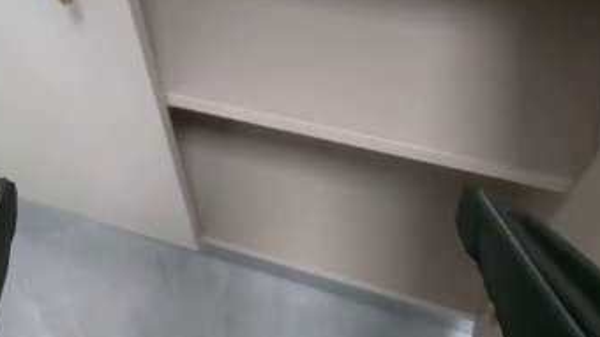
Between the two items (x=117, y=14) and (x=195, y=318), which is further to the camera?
(x=195, y=318)

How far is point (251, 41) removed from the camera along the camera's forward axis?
0.627 metres

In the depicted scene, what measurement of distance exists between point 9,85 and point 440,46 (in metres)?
0.474

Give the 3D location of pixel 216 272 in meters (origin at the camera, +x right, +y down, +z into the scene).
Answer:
(-0.134, 0.166, 0.907)

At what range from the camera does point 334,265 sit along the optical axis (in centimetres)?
77.6

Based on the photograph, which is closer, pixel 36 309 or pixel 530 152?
pixel 530 152

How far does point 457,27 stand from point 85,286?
66.2 cm

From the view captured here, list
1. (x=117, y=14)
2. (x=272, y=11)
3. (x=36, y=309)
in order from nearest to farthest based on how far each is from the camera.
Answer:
(x=117, y=14), (x=272, y=11), (x=36, y=309)

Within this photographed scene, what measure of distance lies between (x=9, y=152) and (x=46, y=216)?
24.1 cm

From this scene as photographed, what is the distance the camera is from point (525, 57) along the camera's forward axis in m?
0.609

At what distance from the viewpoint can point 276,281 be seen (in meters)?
0.894

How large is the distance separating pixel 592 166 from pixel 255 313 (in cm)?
52.7

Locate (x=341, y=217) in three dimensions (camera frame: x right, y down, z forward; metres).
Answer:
(0.054, 0.068, 0.811)

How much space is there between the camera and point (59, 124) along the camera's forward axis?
670mm

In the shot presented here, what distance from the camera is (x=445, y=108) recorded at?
1.875ft

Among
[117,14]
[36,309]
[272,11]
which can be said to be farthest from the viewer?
[36,309]

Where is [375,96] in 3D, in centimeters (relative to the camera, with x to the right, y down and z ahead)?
(6.9, -6.8, 58.2)

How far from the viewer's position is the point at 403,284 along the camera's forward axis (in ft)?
2.493

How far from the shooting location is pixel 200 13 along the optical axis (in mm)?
650

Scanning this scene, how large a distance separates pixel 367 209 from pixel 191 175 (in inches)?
10.21

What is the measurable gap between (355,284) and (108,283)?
1.336 ft

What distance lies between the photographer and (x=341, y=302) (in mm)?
869

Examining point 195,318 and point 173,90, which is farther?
point 195,318
